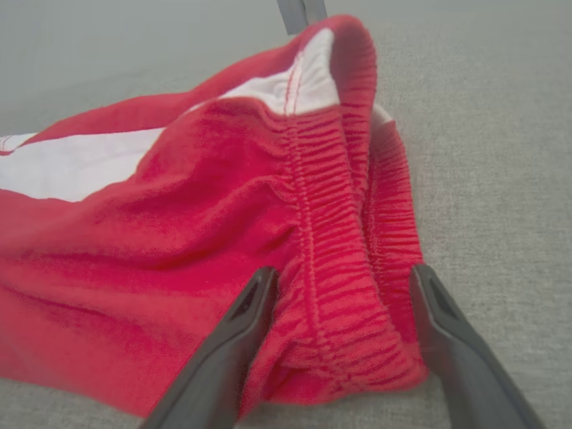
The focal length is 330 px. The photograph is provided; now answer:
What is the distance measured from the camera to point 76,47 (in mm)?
730

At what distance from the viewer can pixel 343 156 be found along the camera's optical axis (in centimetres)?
9.2

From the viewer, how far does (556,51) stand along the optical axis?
16.1cm

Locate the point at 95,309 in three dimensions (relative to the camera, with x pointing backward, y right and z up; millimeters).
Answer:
(-121, -65, -33)

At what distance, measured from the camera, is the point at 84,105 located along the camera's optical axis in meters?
0.325

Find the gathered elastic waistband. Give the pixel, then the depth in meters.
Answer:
(325, 199), 0.091 meters

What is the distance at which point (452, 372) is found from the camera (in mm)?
64

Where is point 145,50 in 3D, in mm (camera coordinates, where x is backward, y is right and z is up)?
(-692, -262, 308)

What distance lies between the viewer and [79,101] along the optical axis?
34.4 cm

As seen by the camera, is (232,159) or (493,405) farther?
(232,159)

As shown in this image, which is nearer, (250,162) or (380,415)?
(380,415)

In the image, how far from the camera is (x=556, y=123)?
0.410ft

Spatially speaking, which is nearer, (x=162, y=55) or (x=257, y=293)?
(x=257, y=293)

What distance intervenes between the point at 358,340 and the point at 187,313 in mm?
59

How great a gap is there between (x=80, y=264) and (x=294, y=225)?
0.085 meters

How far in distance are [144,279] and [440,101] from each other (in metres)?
0.153

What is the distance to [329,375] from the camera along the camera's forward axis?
0.081 meters

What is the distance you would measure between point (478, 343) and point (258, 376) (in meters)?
0.053
